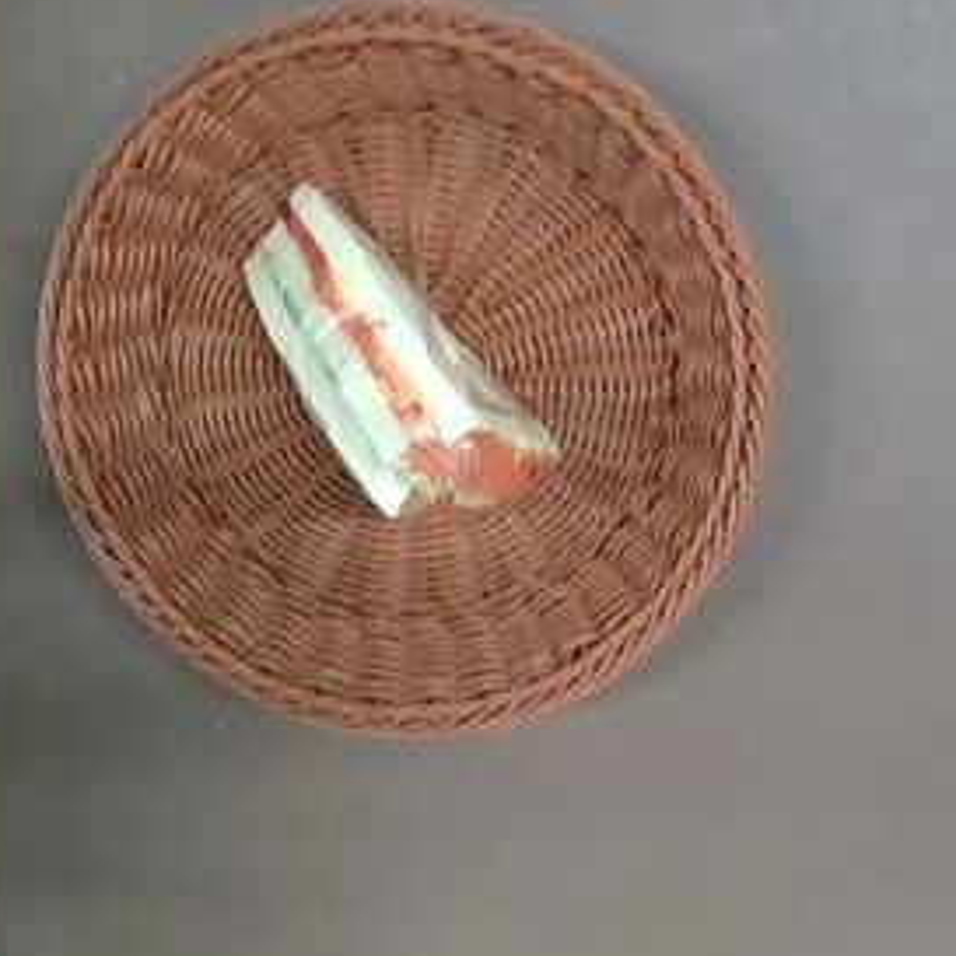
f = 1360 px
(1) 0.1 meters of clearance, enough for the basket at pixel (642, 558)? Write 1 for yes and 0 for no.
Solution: 0
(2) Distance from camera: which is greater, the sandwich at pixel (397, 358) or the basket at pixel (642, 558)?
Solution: The basket, it's more distant.
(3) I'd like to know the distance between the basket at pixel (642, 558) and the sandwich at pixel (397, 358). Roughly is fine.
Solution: 0.15 meters or so.
